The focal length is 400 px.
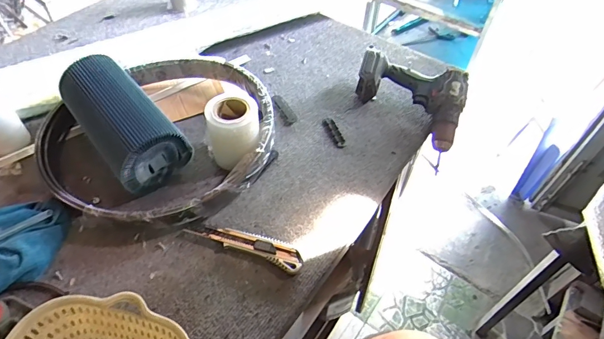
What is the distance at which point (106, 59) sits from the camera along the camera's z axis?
67.0 centimetres

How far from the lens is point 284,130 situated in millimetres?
742

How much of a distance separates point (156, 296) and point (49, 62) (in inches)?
23.70

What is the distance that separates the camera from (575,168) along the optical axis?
1738 mm

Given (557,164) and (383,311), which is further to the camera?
(557,164)

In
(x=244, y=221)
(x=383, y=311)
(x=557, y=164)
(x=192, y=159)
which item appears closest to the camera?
(x=244, y=221)

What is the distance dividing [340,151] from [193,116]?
0.29 m

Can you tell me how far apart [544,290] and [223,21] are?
1791 mm

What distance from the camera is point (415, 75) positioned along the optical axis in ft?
2.53

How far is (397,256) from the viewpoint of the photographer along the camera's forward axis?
5.953 feet

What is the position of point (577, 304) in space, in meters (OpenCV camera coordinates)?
(1.092, 0.536, 1.569)

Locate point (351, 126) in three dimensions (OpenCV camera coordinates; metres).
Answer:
(0.095, -0.082, 0.754)

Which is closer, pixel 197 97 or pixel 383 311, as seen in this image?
pixel 197 97

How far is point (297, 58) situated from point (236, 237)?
486 mm

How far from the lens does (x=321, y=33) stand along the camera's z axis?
0.97 metres

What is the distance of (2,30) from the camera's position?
1.69 meters

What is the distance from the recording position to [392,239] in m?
1.86

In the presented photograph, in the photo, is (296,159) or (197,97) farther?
(197,97)

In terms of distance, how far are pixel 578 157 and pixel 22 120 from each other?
88.75 inches

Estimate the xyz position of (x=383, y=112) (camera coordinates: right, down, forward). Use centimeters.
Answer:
(16.3, -11.4, 78.8)

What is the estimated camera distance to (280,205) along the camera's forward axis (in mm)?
629

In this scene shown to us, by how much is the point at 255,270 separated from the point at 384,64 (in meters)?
0.46

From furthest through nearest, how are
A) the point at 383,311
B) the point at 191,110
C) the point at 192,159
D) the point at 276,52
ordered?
the point at 383,311
the point at 276,52
the point at 191,110
the point at 192,159
